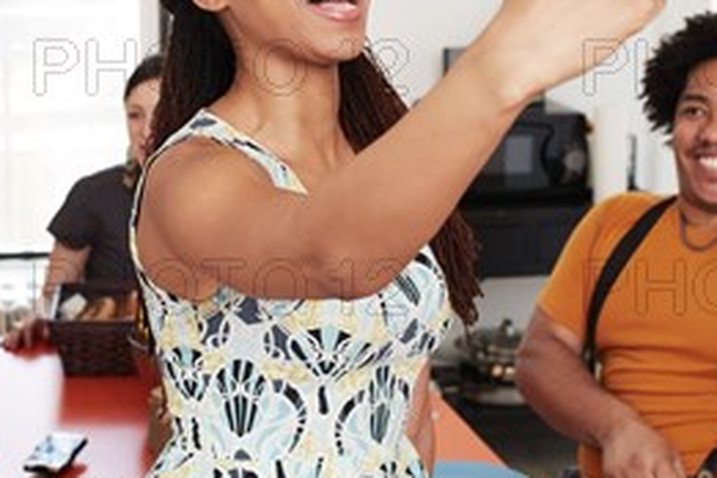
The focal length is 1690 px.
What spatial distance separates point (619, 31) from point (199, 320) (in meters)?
0.57

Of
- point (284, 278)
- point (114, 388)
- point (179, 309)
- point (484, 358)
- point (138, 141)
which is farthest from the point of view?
point (484, 358)

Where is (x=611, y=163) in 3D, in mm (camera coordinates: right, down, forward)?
(717, -215, 4819)

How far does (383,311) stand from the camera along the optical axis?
1413mm

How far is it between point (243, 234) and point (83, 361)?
1.82m

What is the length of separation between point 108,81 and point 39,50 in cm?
23

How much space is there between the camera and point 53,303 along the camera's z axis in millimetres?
3151

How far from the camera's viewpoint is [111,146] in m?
5.03

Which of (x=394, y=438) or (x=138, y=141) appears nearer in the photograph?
(x=394, y=438)

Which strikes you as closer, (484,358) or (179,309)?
(179,309)

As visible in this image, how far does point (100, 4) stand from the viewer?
492 centimetres

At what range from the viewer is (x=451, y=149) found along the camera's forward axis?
976 mm

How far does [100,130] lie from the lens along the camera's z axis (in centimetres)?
500

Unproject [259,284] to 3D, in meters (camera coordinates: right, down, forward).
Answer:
(-0.07, 0.03, 1.20)

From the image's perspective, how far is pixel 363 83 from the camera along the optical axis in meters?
1.60

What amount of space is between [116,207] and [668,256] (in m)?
1.45

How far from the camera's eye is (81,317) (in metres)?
2.97

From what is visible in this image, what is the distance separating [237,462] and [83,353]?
153cm

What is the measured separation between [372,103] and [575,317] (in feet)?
4.27

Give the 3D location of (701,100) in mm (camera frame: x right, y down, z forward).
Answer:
(548, -222, 2711)

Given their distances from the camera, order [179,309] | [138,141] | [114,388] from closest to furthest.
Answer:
[179,309], [114,388], [138,141]

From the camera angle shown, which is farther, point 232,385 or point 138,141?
point 138,141

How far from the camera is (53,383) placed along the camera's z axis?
293 cm
